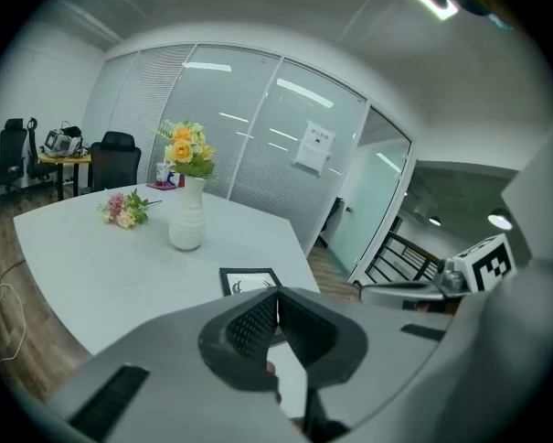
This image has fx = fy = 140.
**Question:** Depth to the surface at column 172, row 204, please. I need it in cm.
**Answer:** Estimated at 56.7 centimetres.

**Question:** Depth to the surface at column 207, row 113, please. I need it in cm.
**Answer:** Estimated at 113.6 centimetres.

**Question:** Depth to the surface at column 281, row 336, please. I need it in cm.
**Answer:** Estimated at 22.1 centimetres.

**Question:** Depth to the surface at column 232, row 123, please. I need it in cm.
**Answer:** Estimated at 119.5 centimetres.

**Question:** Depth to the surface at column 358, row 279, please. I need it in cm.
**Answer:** Estimated at 179.8 centimetres.

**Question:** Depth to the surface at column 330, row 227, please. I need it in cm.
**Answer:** Estimated at 271.7 centimetres.

